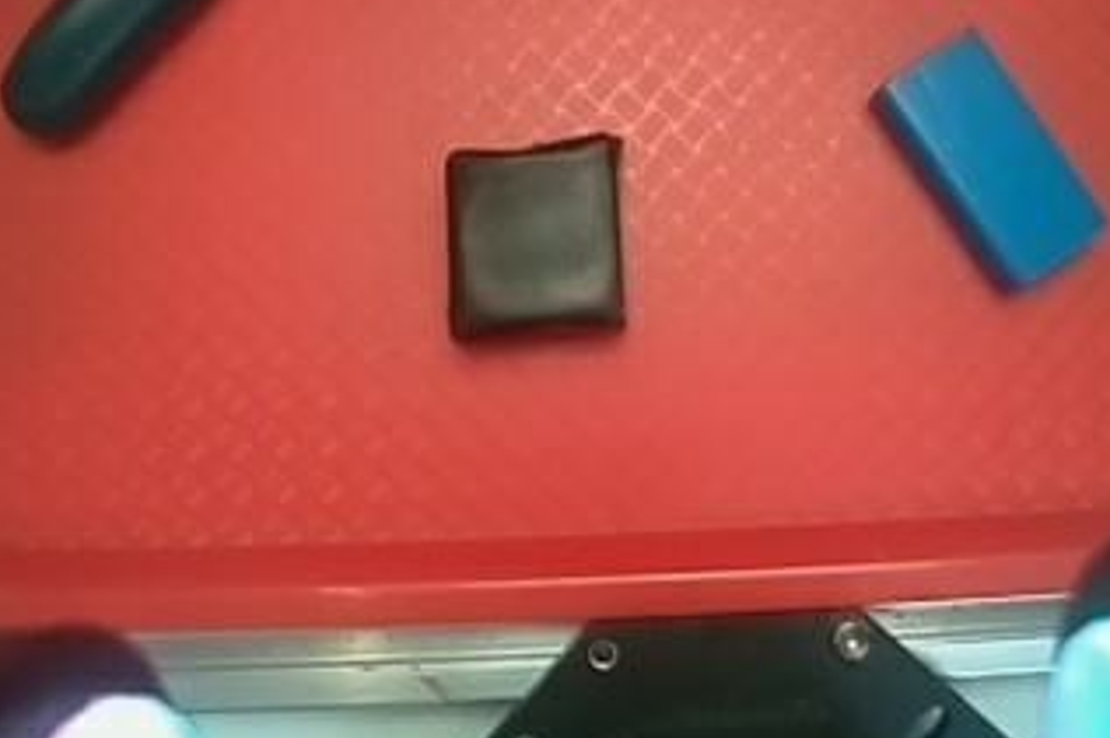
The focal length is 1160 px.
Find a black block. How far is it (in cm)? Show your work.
Location: (537, 239)
Edge pixels: (533, 149), (538, 331)
Size in the image = sqrt((538 - 533)**2 + (331 - 149)**2) = 182 px
Real size ~ 4.4 cm
Depth = focal length * real size / size in the image = 1160 * 4.4 / 182 = 28.0 cm
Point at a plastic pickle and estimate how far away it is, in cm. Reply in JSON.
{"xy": [113, 22], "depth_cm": 27.6}
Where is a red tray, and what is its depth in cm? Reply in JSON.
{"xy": [632, 526], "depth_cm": 28.5}
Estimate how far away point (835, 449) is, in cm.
28.7
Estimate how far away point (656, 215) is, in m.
0.291
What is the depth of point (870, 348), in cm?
29.0
